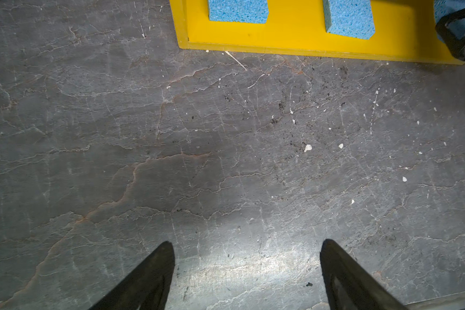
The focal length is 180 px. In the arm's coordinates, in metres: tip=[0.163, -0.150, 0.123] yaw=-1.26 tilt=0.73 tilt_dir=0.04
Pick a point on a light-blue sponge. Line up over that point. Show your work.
Light-blue sponge: pixel (461, 26)
Spot straight below the gripper: (225, 223)
Offset right in the picture ≈ 0.293 m
Offset up in the picture ≈ 0.231 m
Picture right, in the arm's axes = (cos(yaw), sin(yaw)) = (cos(-1.26), sin(-1.26)) = (0.306, -0.952)
Picture up, in the arm's axes = (-sin(yaw), cos(yaw)) = (0.952, 0.306)
Move = offset right · picture right + offset up · picture up = 0.293 · (0.306, -0.952) + 0.231 · (0.952, 0.306) = (0.310, -0.208) m
Target = tip + move = (0.163, -0.150) + (0.310, -0.208) = (0.473, -0.358) m
Length of the move = √(0.310² + (-0.208)²) = 0.373 m
Already lined up (within 0.02 m)? 0.373 ≥ 0.02, so no
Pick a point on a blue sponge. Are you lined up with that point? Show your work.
Blue sponge: pixel (228, 9)
Spot straight below the gripper: (225, 223)
Offset right in the picture ≈ -0.007 m
Offset up in the picture ≈ 0.236 m
Picture right, in the arm's axes = (cos(yaw), sin(yaw)) = (cos(-1.26), sin(-1.26)) = (0.306, -0.952)
Picture up, in the arm's axes = (-sin(yaw), cos(yaw)) = (0.952, 0.306)
Move = offset right · picture right + offset up · picture up = -0.007 · (0.306, -0.952) + 0.236 · (0.952, 0.306) = (0.223, 0.079) m
Target = tip + move = (0.163, -0.150) + (0.223, 0.079) = (0.386, -0.071) m
Length of the move = √(0.223² + 0.079²) = 0.237 m
Lined up (within 0.02 m)? 0.237 ≥ 0.02, so no
